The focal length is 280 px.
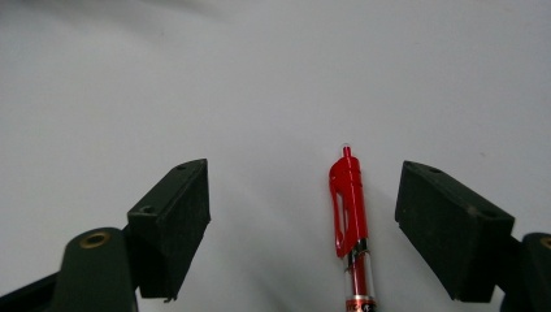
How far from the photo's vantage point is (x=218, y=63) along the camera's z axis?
0.212 meters

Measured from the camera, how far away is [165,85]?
0.659 ft

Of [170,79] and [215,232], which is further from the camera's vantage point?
[170,79]

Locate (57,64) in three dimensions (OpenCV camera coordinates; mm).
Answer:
(-174, -74, 225)

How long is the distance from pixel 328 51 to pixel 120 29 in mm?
185

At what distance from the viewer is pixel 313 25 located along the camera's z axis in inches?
9.29

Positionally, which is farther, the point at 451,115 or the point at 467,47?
the point at 467,47

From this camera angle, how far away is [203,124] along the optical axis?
0.580ft

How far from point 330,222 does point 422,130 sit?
8.2 cm

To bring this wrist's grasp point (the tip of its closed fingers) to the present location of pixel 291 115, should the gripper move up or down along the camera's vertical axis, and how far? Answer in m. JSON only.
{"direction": "up", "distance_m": 0.034}

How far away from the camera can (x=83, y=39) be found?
244 mm

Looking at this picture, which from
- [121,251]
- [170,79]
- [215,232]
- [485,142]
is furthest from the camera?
[170,79]

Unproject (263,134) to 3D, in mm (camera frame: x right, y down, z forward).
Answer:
(-7, -13, 169)

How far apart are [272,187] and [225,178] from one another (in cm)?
2.6

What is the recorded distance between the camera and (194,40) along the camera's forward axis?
0.761 feet

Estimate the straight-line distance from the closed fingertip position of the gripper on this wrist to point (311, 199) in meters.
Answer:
0.034

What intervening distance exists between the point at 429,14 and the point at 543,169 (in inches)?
6.14

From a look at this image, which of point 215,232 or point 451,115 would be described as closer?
point 215,232

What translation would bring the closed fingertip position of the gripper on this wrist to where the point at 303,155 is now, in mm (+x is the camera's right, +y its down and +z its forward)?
(7, -9, 46)

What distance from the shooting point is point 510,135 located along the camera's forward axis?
15.9 cm

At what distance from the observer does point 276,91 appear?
0.190 meters

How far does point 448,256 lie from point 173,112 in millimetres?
167

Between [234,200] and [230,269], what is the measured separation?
34mm

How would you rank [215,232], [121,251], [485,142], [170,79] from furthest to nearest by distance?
[170,79]
[485,142]
[215,232]
[121,251]

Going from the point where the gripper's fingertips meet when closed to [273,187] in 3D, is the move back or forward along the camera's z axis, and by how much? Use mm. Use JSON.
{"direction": "forward", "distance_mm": 35}

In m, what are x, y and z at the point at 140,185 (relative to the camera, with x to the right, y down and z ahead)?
(-0.073, 0.016, 0.153)

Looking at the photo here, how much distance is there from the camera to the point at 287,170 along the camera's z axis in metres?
0.153
